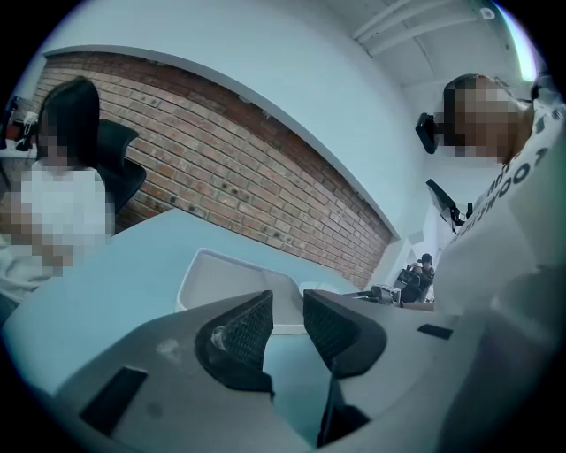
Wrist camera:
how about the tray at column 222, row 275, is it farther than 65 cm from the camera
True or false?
False
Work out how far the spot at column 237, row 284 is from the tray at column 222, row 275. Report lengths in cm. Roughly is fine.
Approx. 4 cm
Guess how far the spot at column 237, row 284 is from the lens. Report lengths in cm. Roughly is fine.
Approx. 30 cm
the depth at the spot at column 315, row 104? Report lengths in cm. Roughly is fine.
Approx. 58 cm
